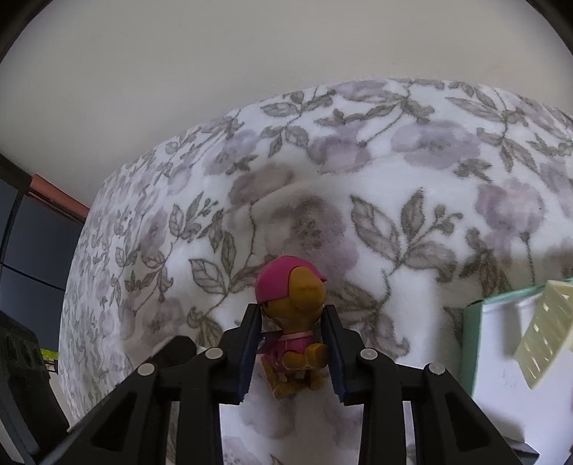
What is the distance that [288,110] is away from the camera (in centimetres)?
23.6

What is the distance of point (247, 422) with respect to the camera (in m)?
0.120

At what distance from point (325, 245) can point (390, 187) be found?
0.062 m

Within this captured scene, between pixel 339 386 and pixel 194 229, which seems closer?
pixel 339 386

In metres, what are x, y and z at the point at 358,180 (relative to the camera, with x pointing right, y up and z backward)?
(0.053, 0.039, -0.161)

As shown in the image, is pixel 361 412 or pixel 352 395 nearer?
pixel 352 395

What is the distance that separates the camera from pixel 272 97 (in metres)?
0.265

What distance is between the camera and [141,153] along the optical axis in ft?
1.403

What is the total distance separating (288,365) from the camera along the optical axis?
10.0 cm

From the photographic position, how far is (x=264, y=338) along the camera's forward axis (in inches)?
4.39

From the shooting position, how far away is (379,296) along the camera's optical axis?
0.409 ft

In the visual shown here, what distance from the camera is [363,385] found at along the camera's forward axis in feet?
0.201

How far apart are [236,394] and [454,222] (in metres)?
0.151

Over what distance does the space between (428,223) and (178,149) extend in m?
0.353

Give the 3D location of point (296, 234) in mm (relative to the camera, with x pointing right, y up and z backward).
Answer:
(7, -1, -166)

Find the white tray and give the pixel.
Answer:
(509,360)

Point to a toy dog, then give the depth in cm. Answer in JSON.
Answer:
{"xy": [294, 323], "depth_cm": 10.6}

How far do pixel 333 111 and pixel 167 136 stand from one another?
0.331 m

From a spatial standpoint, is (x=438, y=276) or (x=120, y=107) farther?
(x=120, y=107)
